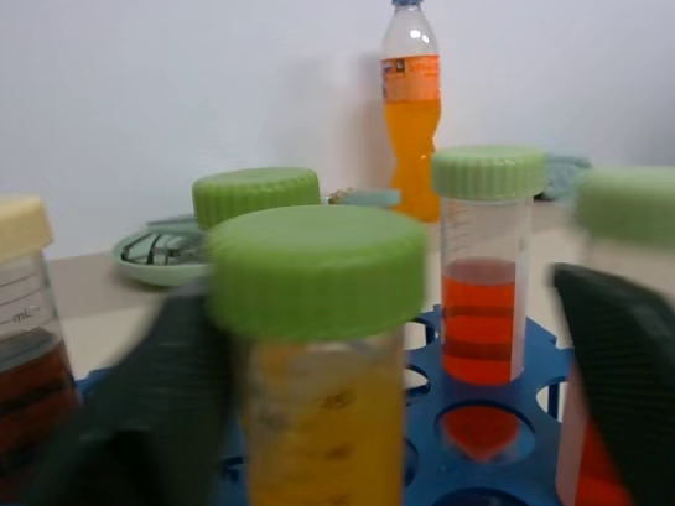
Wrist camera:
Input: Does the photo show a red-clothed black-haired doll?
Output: no
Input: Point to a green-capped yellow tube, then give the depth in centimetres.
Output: (321,423), 8 cm
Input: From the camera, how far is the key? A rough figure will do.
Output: can't see any key
